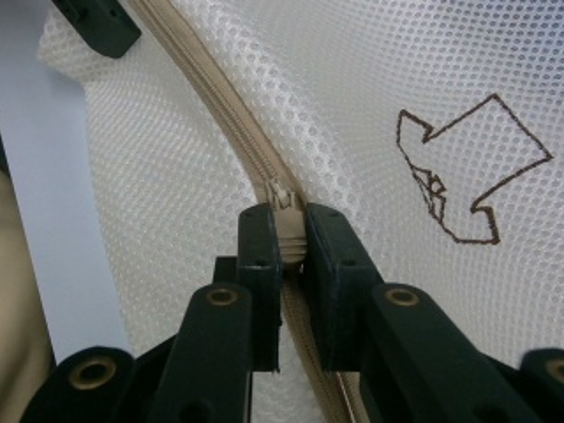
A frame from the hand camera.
Find the distance between the zipper at (208, 80) and the camera. Use millimeters. Use a full sentence.
The range from the camera to the zipper at (208, 80) is 106 mm.
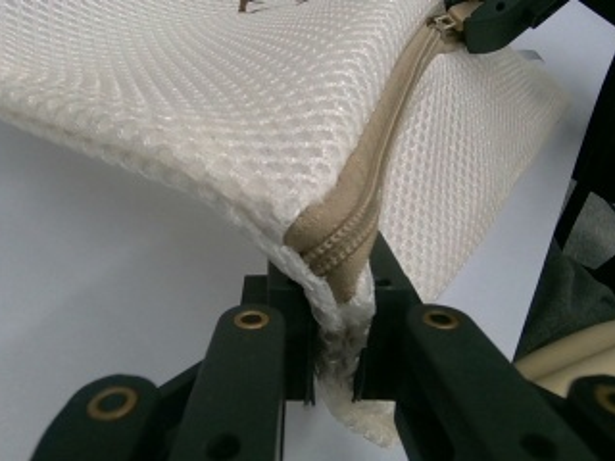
Find the distance between pixel (277, 164) and the camera. Use millimeters. Use a full sentence.
The range from the camera to pixel (277, 164) is 76 mm.
